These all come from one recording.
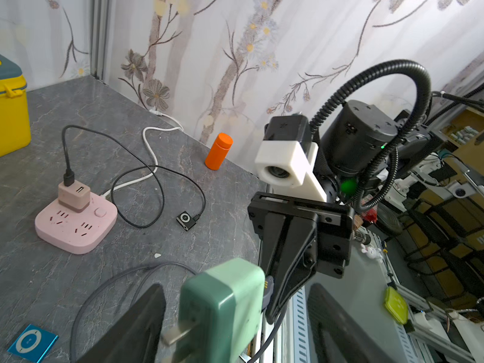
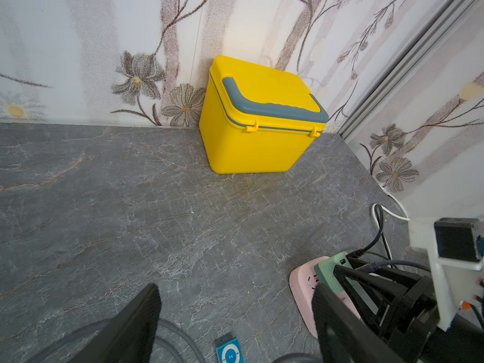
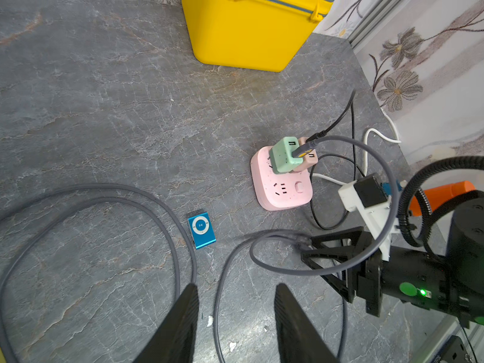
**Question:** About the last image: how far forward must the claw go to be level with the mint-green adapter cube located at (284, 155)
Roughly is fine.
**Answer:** 0.21 m

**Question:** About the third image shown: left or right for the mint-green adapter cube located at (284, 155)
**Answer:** Right

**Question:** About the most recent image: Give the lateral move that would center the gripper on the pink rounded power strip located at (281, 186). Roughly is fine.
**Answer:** 0.08 m right

